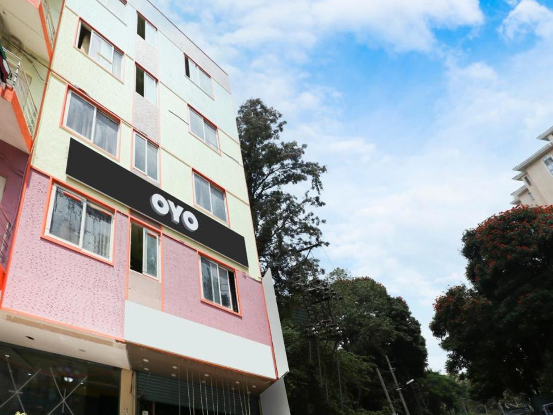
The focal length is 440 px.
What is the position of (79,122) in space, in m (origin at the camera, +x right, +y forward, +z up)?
(-4.89, 10.92, 2.14)

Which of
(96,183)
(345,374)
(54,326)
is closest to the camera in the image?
(54,326)

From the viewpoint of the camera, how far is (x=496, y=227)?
2975 cm

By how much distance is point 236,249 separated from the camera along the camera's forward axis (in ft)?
46.4

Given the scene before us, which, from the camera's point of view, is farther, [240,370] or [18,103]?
[240,370]

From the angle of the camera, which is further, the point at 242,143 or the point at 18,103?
the point at 242,143

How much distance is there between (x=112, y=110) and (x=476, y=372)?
31.2 m

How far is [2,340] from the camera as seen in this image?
8215 millimetres

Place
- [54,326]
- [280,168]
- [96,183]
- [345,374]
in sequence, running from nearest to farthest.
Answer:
1. [54,326]
2. [96,183]
3. [345,374]
4. [280,168]

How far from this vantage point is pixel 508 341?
28.2 metres

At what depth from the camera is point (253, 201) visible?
23.4m

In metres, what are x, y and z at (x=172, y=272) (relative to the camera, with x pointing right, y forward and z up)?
(-2.57, 11.06, -1.59)

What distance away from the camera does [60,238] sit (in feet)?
29.1

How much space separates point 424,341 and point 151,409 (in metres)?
37.1

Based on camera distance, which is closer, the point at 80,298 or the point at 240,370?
the point at 80,298

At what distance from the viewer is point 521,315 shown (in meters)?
26.8

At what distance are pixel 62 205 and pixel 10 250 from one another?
5.81 ft

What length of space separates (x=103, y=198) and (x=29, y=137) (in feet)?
6.72

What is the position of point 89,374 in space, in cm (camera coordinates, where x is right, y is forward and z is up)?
(-389, 947, -344)

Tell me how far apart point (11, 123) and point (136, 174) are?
3.52 meters

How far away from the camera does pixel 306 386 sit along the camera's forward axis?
61.6 ft

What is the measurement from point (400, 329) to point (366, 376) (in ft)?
66.0

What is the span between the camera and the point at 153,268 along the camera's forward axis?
34.7 feet
